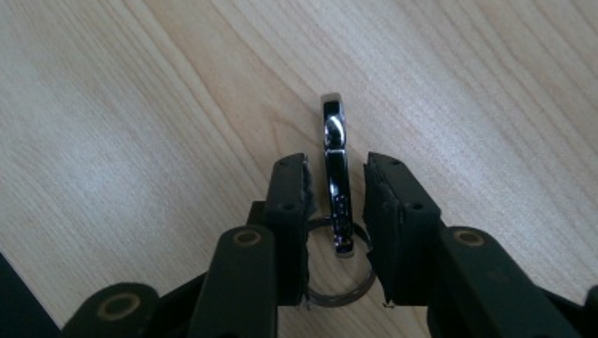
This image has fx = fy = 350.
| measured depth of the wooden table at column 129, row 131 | 11.6 cm |
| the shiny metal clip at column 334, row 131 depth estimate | 8.5 cm |
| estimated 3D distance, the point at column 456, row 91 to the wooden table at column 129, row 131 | 10.9 cm |
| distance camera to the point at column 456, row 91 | 11.2 cm |
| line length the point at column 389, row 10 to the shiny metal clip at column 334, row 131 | 5.6 cm |
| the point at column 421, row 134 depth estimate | 11.3 cm |
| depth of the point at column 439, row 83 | 11.2 cm |
